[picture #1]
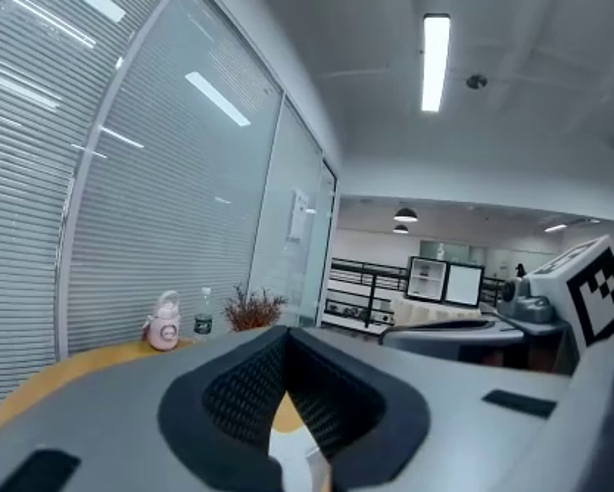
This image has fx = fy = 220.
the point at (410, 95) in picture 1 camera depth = 2.66 m
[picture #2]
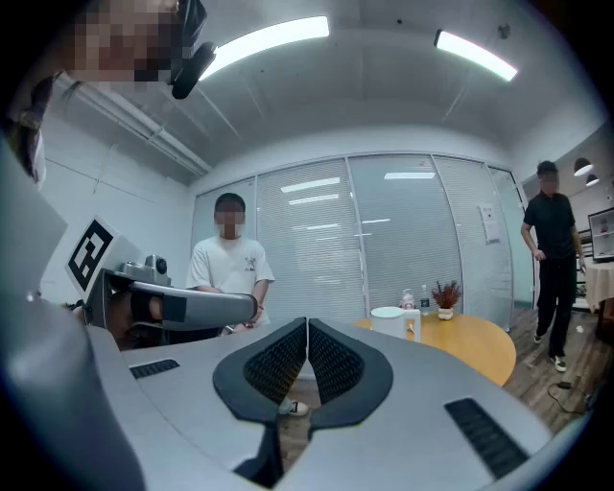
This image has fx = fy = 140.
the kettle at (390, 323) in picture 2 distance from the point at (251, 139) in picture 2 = 2.39 m
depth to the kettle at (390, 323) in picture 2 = 0.45 m
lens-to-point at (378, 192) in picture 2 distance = 1.31 m
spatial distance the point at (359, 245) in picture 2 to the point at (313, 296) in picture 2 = 0.62 m
